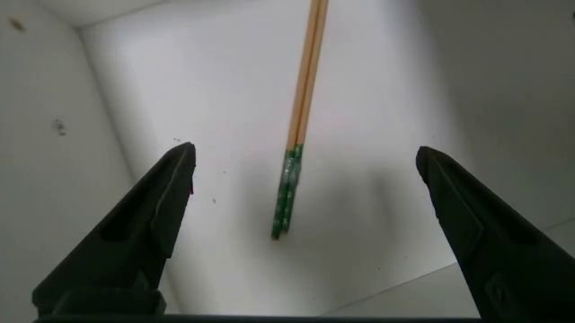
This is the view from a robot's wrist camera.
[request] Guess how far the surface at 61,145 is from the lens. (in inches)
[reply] about 6.6 in
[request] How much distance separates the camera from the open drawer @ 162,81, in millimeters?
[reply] about 238 mm
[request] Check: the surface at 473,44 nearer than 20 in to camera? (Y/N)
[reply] Y
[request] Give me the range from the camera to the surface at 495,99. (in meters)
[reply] about 0.245 m
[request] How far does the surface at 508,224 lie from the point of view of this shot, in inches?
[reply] about 3.1 in
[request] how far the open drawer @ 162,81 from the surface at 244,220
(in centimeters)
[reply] about 13.1 cm
